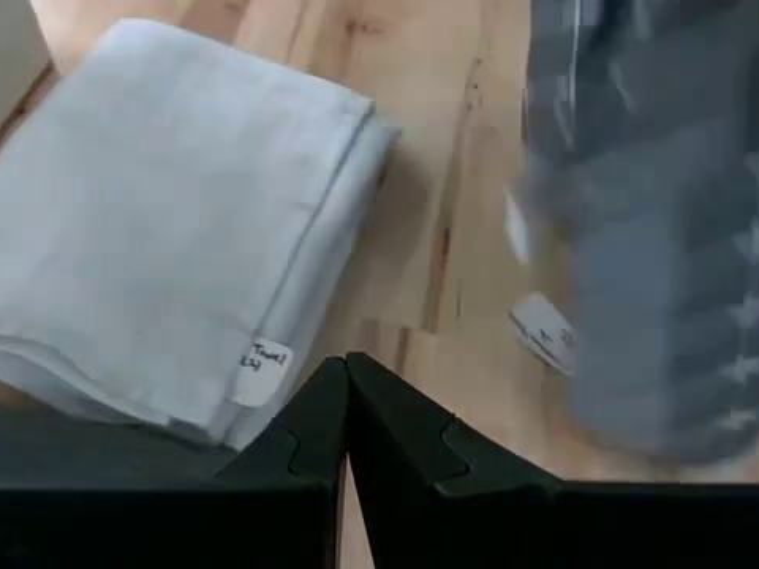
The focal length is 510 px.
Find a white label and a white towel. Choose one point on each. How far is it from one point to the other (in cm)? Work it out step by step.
White label: pixel (266, 361), depth ≈ 24.2 cm
White towel: pixel (136, 247), depth ≈ 27.0 cm
Difference across the image ≈ 9.0 cm
Depth difference = 27.0 − 24.2 = 2.8 cm
Total distance = √(difference across the image² + depth difference²) = √(9.0² + 2.8²) = 9.4 cm
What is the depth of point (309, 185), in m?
0.287
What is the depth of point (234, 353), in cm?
24.2
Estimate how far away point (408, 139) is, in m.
0.343
